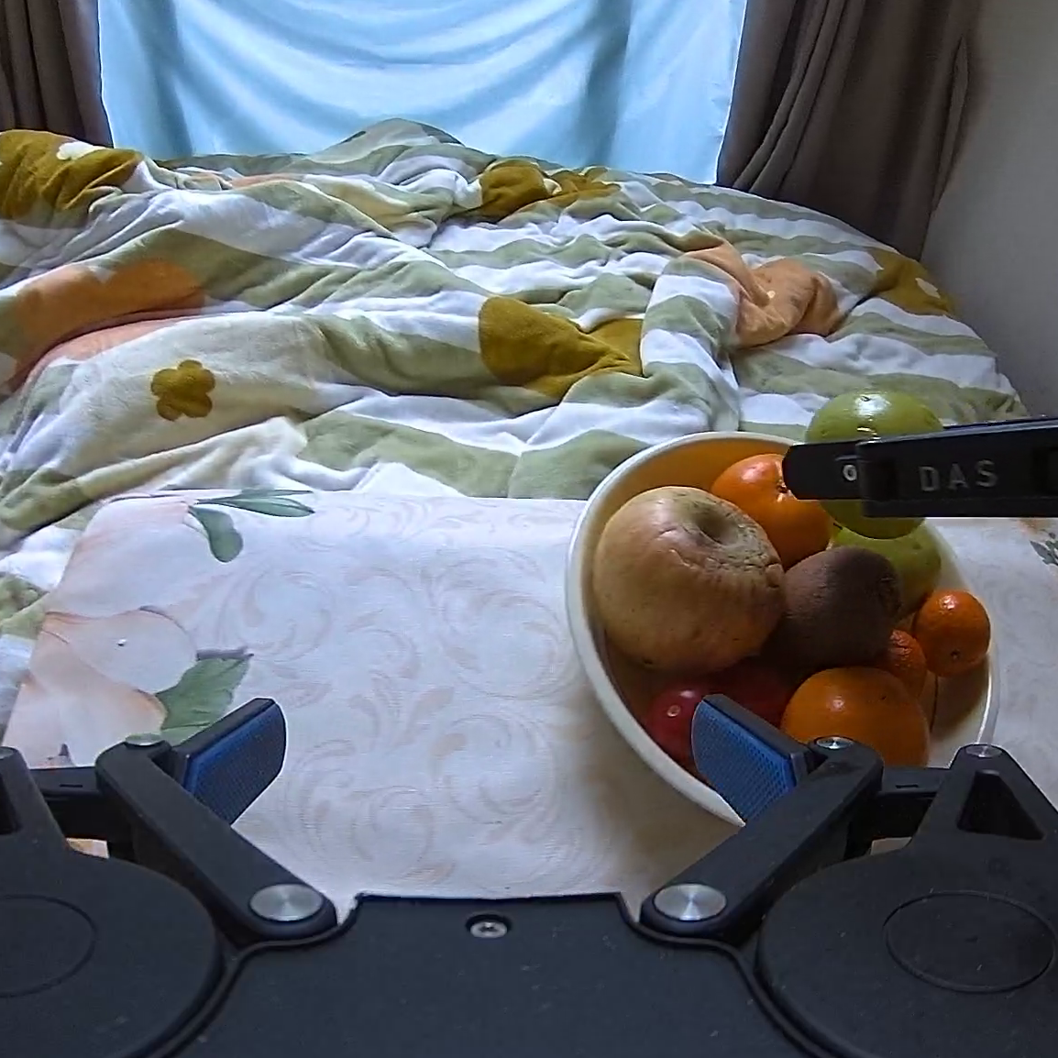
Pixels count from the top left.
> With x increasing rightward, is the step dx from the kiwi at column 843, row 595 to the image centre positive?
no
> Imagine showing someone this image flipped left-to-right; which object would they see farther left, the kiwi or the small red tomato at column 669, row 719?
the kiwi
